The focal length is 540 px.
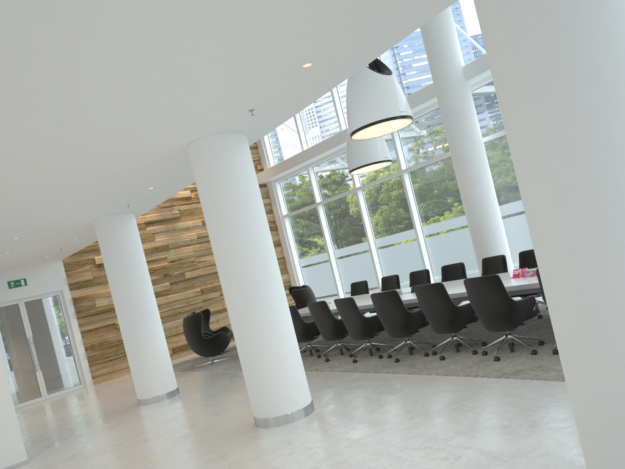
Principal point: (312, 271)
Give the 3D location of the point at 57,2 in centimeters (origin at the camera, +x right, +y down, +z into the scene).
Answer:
(-126, -133, 267)

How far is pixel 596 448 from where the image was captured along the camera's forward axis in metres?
2.66

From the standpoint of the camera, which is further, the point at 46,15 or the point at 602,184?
the point at 46,15

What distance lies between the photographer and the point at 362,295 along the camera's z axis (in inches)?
409

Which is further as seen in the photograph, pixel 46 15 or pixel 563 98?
pixel 46 15

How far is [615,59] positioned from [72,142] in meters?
4.21

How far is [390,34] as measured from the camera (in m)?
4.12

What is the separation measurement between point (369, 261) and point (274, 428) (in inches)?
359

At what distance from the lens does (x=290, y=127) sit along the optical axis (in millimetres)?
15551

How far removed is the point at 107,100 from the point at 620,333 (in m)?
3.68

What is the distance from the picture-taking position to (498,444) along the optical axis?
3.81 meters

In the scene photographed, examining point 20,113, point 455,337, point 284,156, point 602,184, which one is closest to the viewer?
point 602,184

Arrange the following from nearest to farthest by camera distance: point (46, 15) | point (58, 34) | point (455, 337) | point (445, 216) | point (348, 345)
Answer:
1. point (46, 15)
2. point (58, 34)
3. point (455, 337)
4. point (348, 345)
5. point (445, 216)

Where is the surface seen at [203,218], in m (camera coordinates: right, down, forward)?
(-3.05, -1.50, 15.15)

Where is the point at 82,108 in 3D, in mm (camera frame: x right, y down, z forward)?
(-1731, -1232, 4078)

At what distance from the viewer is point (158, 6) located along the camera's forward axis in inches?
116

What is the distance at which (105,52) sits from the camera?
3.29 meters

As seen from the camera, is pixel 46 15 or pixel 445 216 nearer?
pixel 46 15

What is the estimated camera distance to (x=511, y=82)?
103 inches

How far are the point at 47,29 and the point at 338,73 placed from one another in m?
2.48

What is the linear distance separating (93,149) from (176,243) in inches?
379

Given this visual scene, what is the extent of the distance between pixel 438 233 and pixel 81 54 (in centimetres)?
1016

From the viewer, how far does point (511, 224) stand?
11.0 m
